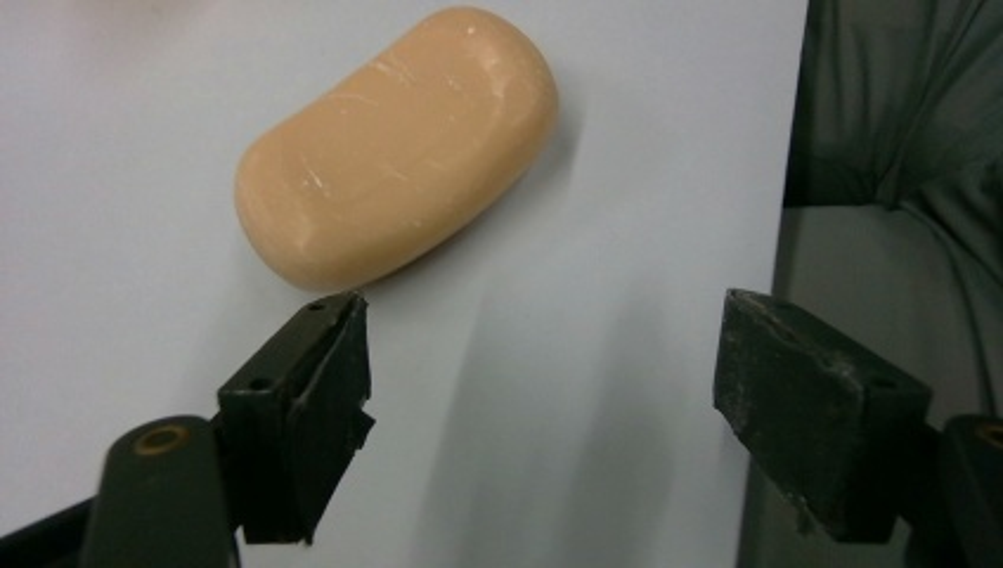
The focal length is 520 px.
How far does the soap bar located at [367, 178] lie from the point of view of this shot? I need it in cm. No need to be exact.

14 cm

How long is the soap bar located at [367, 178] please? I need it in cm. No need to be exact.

9 cm

